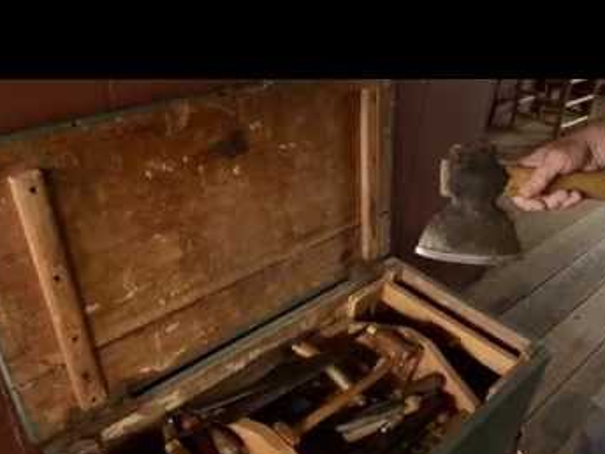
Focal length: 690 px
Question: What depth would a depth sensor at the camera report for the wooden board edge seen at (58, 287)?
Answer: 101.8 cm, roughly.

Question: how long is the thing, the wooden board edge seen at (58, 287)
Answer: Around 36.1 cm, longest side.

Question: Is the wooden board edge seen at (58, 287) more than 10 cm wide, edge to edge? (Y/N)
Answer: N

